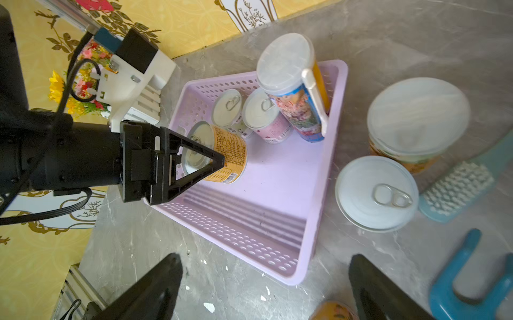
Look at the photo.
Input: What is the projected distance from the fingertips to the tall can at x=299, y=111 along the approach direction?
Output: Around 15.9 centimeters
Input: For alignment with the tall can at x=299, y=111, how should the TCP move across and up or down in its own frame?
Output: Right 4.4 centimeters, up 4.0 centimeters
